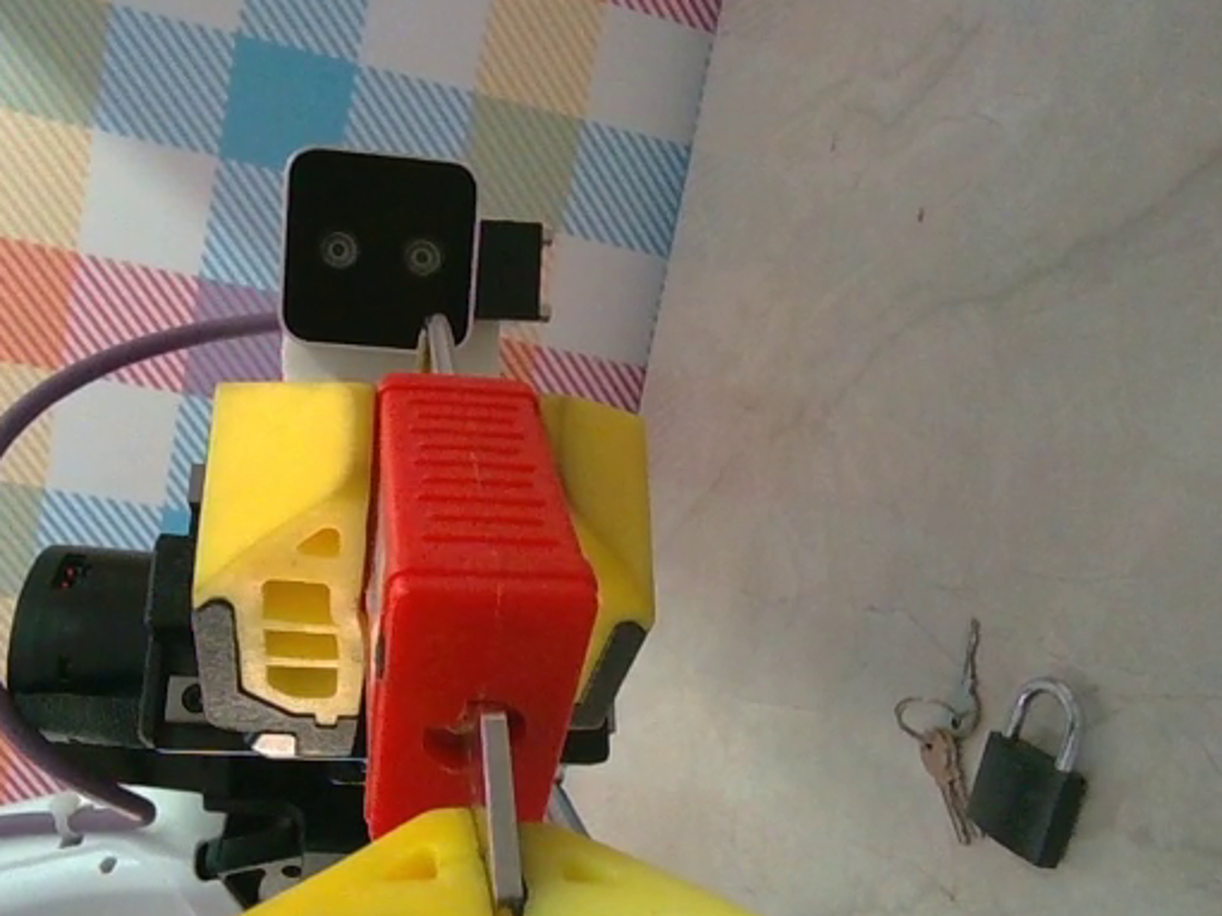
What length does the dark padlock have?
2.0 inches.
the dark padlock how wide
1.1 inches.
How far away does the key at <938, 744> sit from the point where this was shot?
12.7 inches.
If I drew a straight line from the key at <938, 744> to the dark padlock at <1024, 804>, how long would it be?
2.0 inches.
